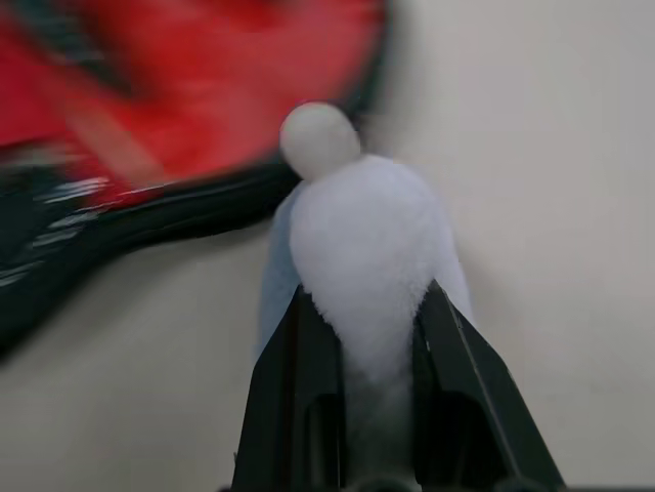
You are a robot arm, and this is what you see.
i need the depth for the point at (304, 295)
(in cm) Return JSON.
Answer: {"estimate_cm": 7.0}
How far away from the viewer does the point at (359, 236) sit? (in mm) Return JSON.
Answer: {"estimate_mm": 67}
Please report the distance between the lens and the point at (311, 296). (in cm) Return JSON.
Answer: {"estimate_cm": 7.0}
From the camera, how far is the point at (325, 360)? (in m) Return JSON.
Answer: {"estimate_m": 0.062}
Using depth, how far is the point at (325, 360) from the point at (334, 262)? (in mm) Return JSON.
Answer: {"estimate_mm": 16}
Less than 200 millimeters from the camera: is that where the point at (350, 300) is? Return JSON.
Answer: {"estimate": true}
